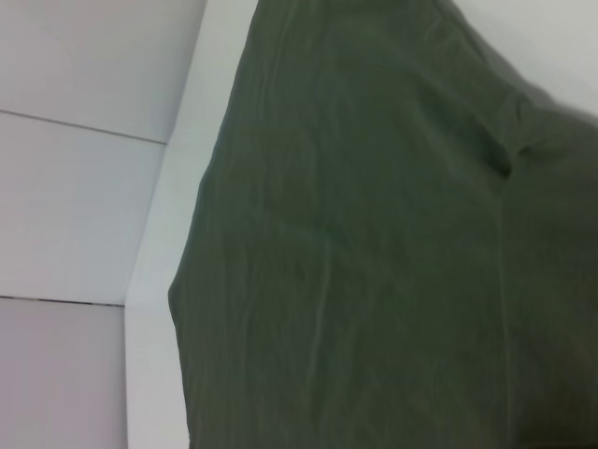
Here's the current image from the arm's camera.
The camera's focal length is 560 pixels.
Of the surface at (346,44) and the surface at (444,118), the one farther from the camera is the surface at (346,44).
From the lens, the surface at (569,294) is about twenty centimetres away.
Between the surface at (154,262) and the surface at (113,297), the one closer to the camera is the surface at (154,262).
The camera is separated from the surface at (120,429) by ninety-seven centimetres.
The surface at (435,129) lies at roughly twenty-eight centimetres from the camera.
